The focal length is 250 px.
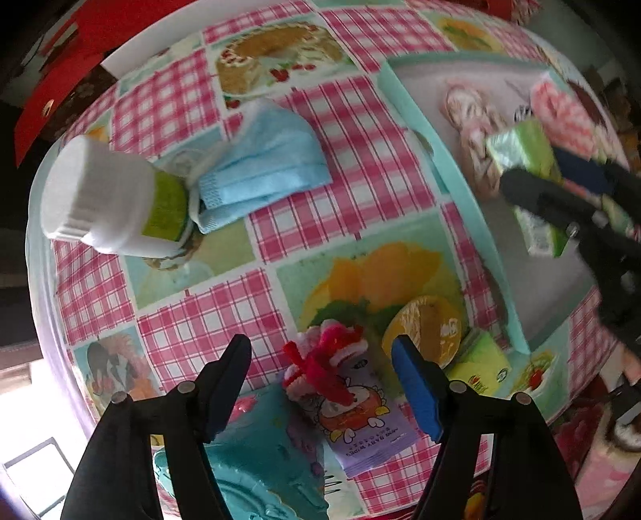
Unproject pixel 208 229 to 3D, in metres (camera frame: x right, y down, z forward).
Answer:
(-0.073, -0.030, 0.148)

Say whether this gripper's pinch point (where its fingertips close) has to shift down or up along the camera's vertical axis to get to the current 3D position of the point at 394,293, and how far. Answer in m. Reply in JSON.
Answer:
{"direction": "up", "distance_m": 0.023}

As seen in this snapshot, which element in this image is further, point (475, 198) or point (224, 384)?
point (475, 198)

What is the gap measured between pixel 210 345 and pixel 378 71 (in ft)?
0.831

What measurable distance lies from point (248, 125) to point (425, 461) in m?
0.287

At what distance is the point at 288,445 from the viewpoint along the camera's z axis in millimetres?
98

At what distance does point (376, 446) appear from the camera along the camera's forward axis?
140mm

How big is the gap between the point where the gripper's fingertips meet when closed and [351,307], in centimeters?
3.3

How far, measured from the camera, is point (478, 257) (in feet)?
0.479

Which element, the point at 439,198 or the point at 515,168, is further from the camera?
the point at 439,198

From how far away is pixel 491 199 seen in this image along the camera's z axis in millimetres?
144

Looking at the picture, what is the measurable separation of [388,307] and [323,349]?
5.2 centimetres

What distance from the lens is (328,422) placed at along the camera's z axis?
0.137 meters

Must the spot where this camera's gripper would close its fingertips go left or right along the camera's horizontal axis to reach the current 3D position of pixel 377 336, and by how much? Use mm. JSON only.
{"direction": "right", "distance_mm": 37}

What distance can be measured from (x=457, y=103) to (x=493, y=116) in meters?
0.032

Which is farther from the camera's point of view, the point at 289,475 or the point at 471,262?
the point at 471,262

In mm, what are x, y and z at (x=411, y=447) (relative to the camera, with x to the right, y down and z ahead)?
(74, 138, 151)

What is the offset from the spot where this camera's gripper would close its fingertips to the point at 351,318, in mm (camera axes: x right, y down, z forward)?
(20, -8, 21)

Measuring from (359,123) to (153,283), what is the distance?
194 millimetres

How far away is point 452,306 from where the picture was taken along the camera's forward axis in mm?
149

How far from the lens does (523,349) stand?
11.8cm

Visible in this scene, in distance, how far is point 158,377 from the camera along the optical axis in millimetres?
158

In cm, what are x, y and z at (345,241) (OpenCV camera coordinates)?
(1.7, -2.1, 15.2)

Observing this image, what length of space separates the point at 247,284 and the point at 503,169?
15.7 centimetres

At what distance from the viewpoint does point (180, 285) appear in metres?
0.157
